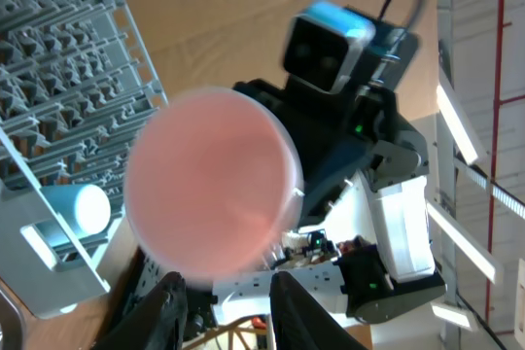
Ignoring left-right and up-down, how far ahead of the fingers along the approach axis is the pale pink cup?
3.2 centimetres

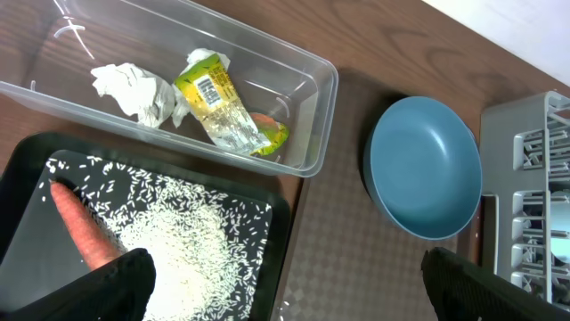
Ignoring left-right and up-down, how far ahead of the fingers along the approach axis is the black tray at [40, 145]?
19.9 centimetres

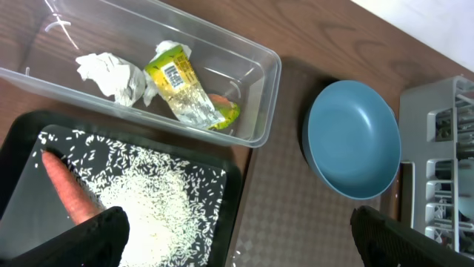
Ignoring left-right and up-down, how far ahead of the fingers along the approach axis is the black tray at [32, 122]?
19.8 centimetres

